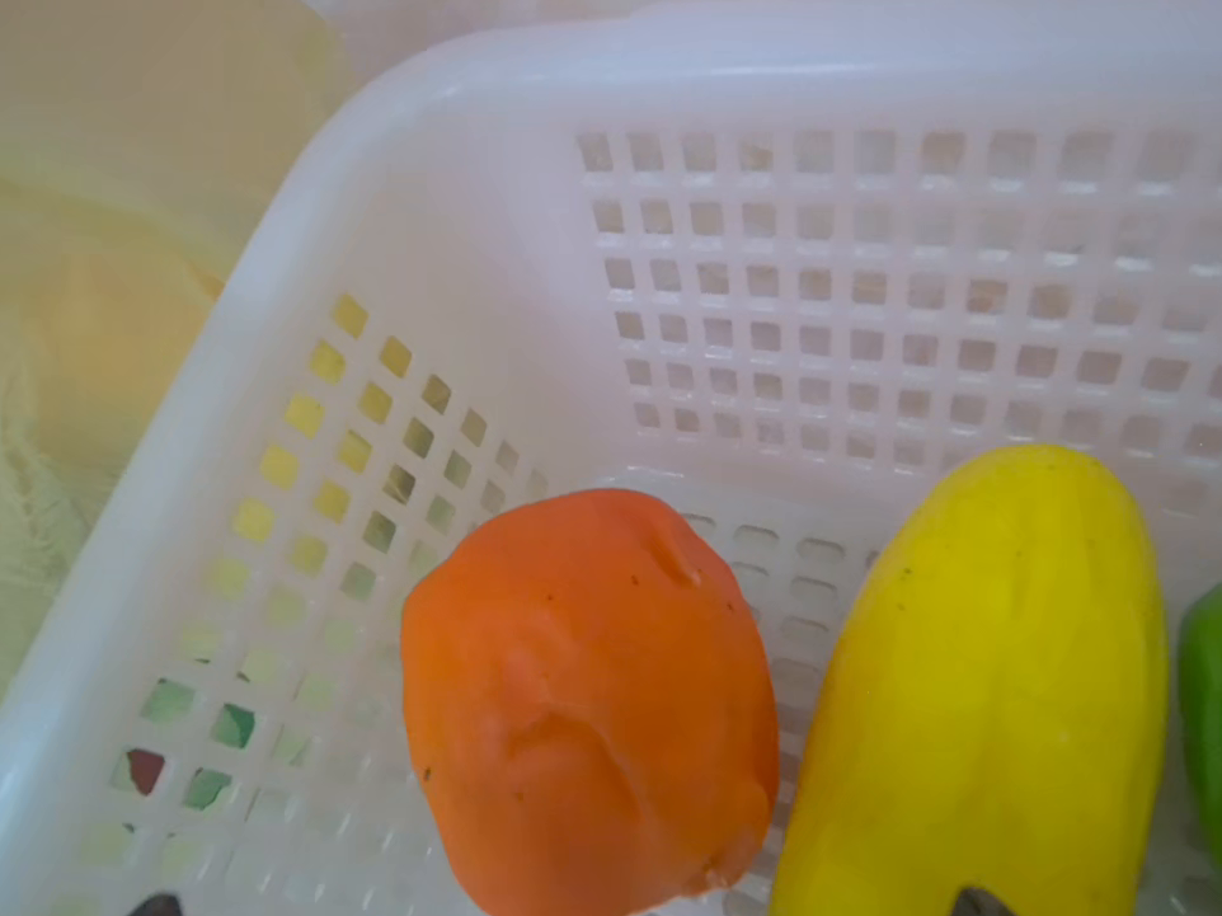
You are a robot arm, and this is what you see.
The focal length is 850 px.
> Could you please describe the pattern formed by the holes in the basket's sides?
A grid of small, squarish holes
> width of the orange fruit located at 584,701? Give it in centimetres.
6.2 centimeters.
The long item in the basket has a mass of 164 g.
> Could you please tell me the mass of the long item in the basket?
164 g
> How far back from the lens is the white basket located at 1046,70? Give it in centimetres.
12.8 centimeters.
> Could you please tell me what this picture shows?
A plastic basket with square holes holds a rounded orange item, a long yellow item and part of a green item at the right edge.
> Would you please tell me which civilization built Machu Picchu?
The Inca
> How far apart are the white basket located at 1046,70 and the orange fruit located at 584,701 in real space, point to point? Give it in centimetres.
11.2 centimeters.
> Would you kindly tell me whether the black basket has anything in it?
The basket is white, and it holds several items.
